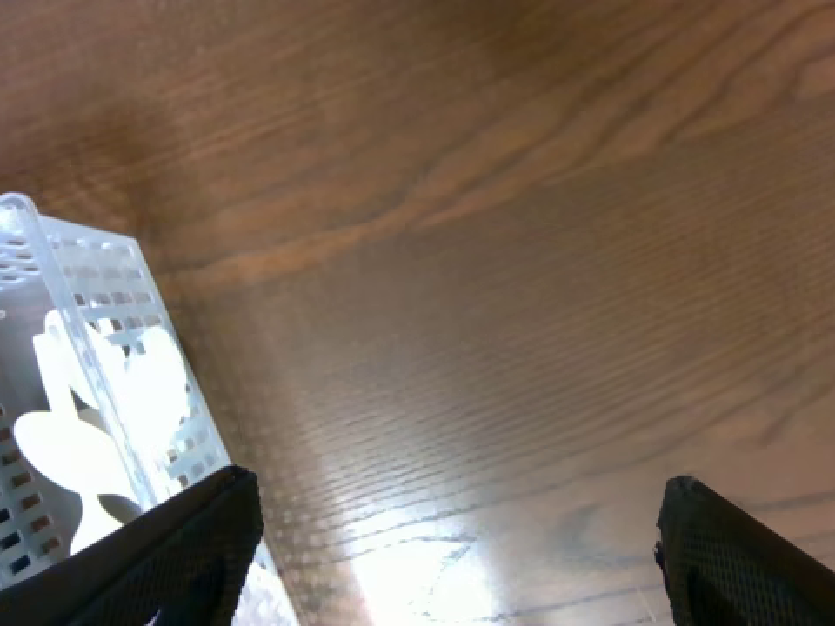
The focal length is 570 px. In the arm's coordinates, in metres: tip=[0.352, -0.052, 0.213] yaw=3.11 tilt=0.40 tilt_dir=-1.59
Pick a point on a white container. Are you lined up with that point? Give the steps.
White container: at (2, 263)
Where the gripper would land: (459, 362)
Offset right in the image ≈ -0.228 m
Offset up in the image ≈ 0.052 m
Image right, in the arm's axes = (cos(yaw), sin(yaw)) = (cos(3.11), sin(3.11)) = (-1.000, 0.032)
Image up, in the arm's axes = (-sin(yaw), cos(yaw)) = (-0.032, -1.000)
Move = offset right * image right + offset up * image up = -0.228 * (-1.000, 0.032) + 0.052 * (-0.032, -1.000) = (0.226, -0.059) m
New position = tip + move = (0.352, -0.052) + (0.226, -0.059) = (0.578, -0.111) m
Length of the move = sqrt(0.226^2 + (-0.059)^2) = 0.234 m
Lined up (within 0.02 m)? 0.234 >= 0.02, so no
